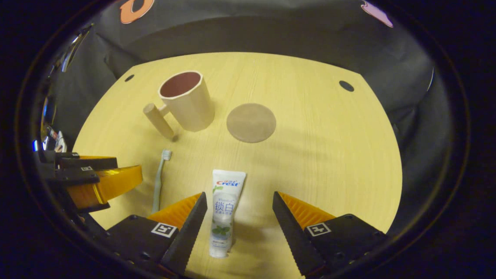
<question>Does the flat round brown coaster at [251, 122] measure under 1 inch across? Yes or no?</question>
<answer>no</answer>
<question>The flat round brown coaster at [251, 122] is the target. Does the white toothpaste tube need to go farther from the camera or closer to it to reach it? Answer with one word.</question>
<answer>farther</answer>
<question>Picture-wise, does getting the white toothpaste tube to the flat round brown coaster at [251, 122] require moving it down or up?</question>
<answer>up</answer>
